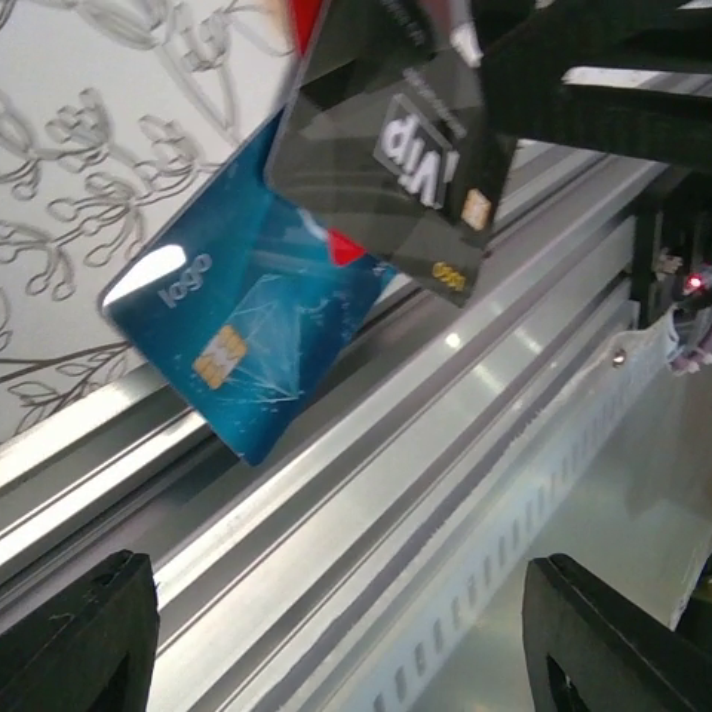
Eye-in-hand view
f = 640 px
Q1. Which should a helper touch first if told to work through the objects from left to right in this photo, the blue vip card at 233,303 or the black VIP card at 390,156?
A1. the blue vip card

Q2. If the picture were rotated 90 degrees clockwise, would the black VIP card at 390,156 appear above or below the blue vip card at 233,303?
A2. below

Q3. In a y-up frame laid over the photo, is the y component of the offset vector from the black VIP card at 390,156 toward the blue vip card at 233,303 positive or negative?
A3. negative

